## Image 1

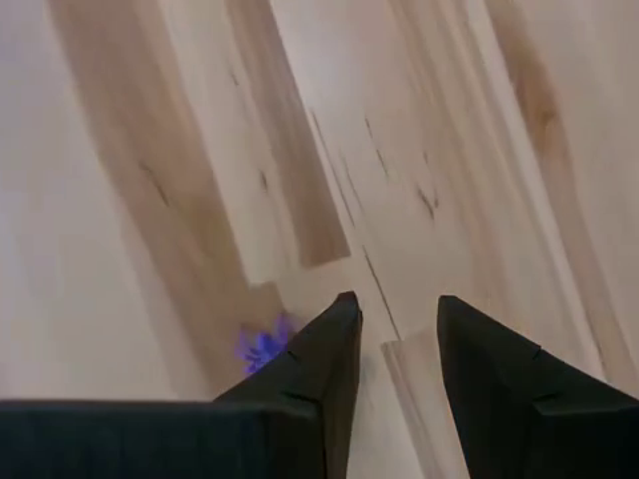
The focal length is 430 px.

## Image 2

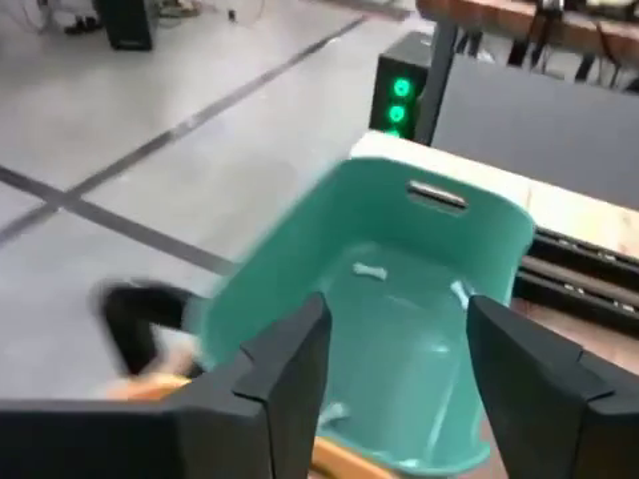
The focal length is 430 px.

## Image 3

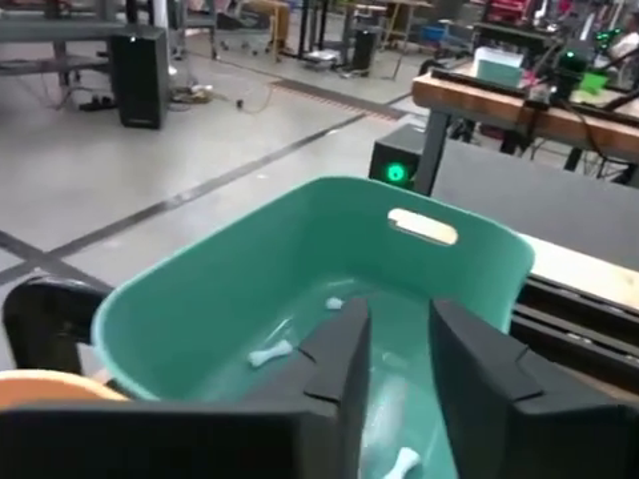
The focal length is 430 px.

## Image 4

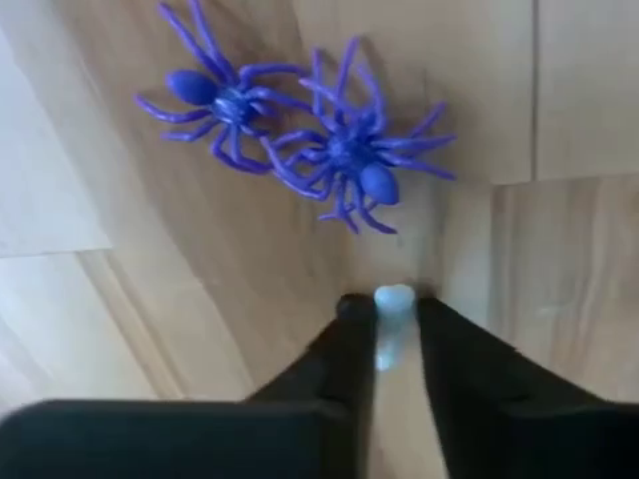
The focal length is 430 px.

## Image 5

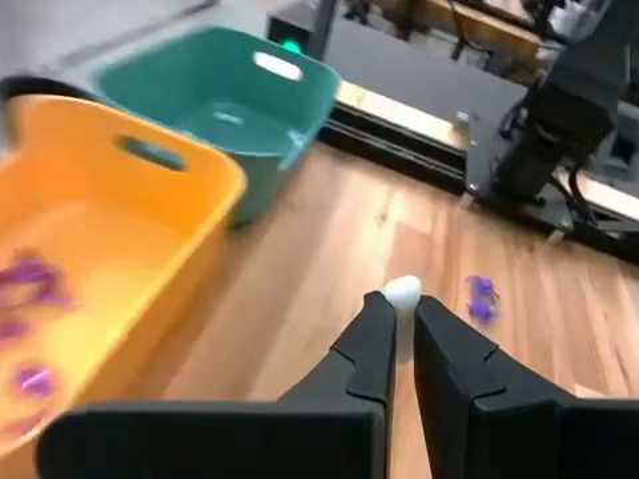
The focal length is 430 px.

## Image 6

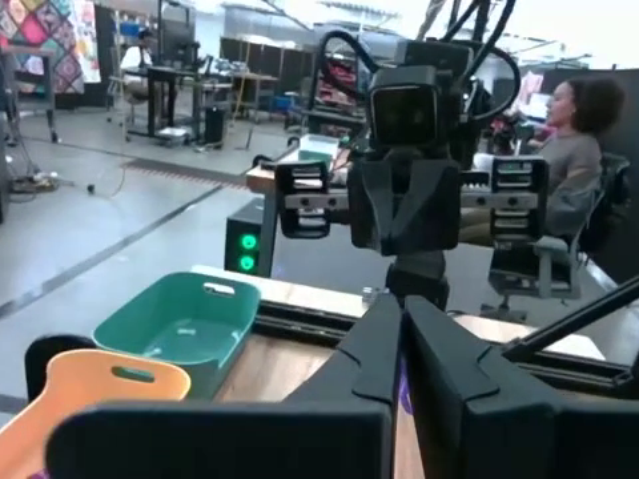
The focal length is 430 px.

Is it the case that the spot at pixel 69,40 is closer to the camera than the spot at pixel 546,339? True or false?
False
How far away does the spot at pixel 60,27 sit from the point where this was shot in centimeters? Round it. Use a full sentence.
From the viewpoint of this photo, the spot at pixel 60,27 is 491 centimetres away.
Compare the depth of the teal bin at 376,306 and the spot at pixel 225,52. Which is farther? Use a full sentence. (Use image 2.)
Seen from the camera, of the teal bin at 376,306 and the spot at pixel 225,52 the further one is the spot at pixel 225,52.
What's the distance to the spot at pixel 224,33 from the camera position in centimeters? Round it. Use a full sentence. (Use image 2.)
The spot at pixel 224,33 has a depth from the camera of 318 centimetres.
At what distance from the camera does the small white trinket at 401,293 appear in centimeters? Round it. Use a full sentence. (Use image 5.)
Measured from the camera, the small white trinket at 401,293 is 10 centimetres away.
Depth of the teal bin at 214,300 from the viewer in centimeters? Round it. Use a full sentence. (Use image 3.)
In camera coordinates, the teal bin at 214,300 has a depth of 21 centimetres.
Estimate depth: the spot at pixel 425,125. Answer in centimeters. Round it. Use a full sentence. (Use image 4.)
The camera's distance to the spot at pixel 425,125 comes out to 8 centimetres.
